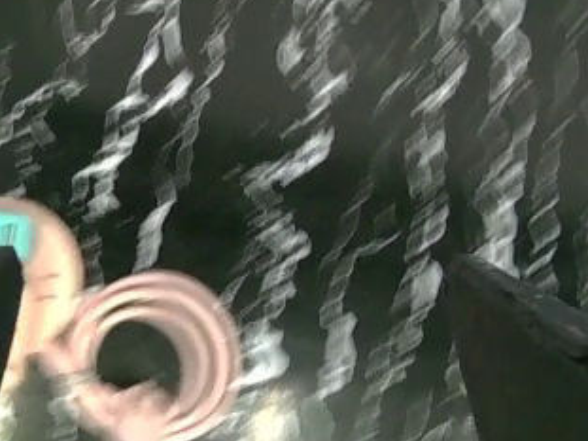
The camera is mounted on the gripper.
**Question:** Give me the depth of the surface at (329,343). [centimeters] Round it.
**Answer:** 52 centimeters.

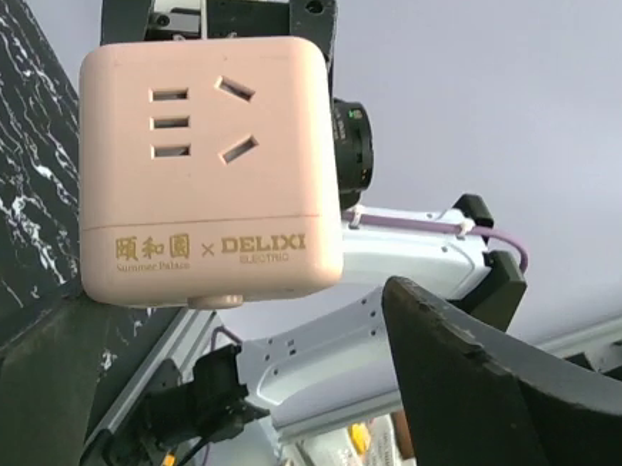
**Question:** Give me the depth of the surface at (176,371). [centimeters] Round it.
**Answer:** 73 centimeters.

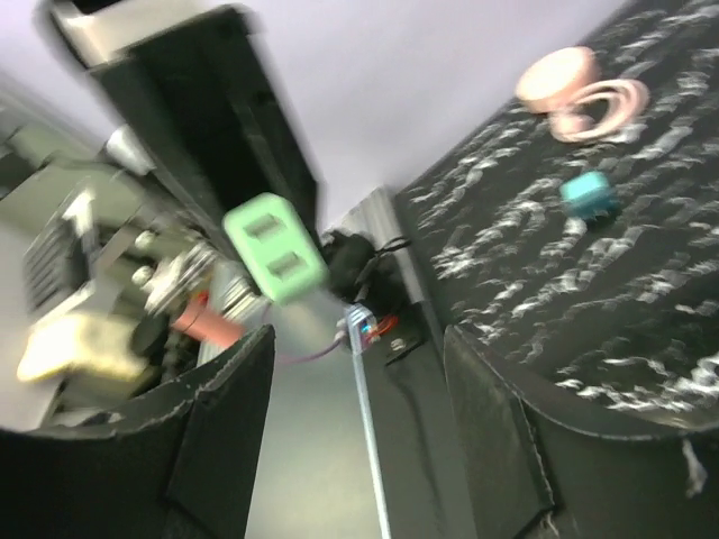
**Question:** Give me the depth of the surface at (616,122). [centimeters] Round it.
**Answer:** 54 centimeters.

